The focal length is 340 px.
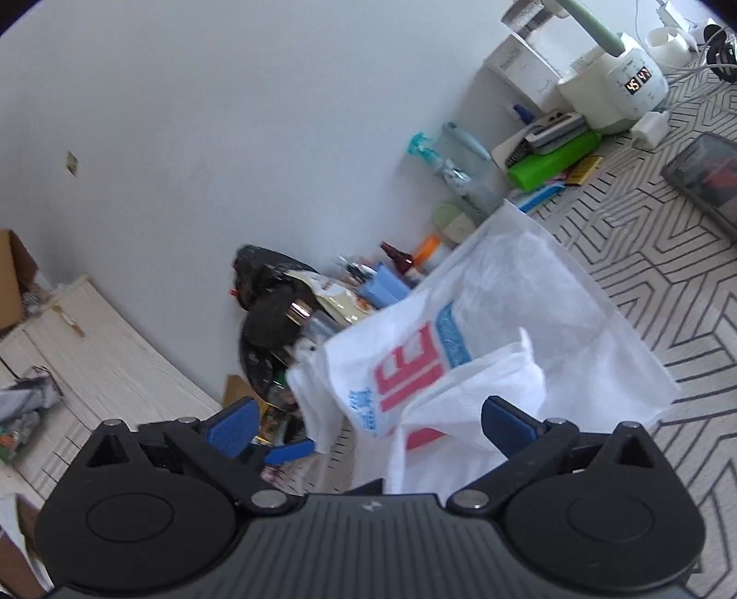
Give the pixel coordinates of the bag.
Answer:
(464,396)

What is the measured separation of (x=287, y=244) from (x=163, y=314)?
0.631m

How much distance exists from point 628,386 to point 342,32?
684 millimetres

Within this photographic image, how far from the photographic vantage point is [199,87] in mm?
586

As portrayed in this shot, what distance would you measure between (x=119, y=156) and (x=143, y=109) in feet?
0.615

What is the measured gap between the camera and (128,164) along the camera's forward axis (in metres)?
0.739

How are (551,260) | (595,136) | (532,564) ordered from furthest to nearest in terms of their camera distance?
(595,136), (551,260), (532,564)

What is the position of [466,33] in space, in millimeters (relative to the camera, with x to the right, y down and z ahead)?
(166, -496, 431)

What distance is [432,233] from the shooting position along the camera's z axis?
68.8 centimetres

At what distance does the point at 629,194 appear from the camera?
0.799 ft

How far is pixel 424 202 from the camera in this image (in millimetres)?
659

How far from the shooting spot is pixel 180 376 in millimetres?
1172

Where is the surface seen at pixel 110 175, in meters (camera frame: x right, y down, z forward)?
(-0.808, -0.441, 0.771)

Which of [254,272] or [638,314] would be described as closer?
[638,314]

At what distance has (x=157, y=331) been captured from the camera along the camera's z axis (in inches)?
44.91

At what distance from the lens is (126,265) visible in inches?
38.59

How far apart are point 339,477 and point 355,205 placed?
52.5 centimetres

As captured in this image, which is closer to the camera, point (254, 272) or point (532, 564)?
point (532, 564)
